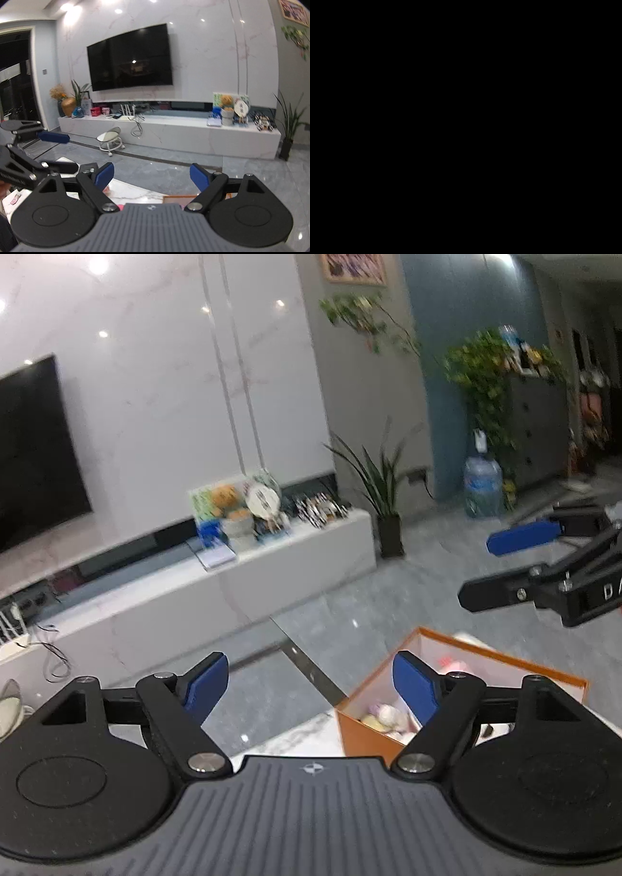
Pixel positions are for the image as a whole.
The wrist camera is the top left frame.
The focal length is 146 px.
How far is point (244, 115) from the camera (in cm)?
127.5
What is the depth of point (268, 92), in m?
1.157
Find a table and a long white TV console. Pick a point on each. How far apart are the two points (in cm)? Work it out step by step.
Table: pixel (131, 190), depth: about 59.7 cm
Long white TV console: pixel (174, 134), depth: about 154.6 cm
Difference in the image plane: about 39.5 cm
Depth difference = 154.6 - 59.7 = 94.9 cm
Total distance = sqrt(difference in the image plane^2 + depth difference^2) = sqrt(39.5^2 + 94.9^2) = 102.8 cm
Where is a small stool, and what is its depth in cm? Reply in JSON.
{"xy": [110, 139], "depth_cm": 162.9}
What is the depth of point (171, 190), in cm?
107.9
